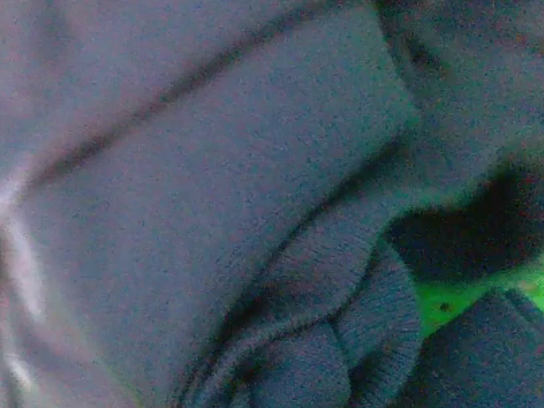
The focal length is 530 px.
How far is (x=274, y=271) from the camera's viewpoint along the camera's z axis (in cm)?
7.2

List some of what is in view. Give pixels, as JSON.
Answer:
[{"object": "grey fabric", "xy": [198, 173]}]

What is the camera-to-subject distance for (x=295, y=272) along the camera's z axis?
71 millimetres

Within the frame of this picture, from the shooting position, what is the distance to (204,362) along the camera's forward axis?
69 millimetres

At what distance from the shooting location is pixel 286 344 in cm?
6.8
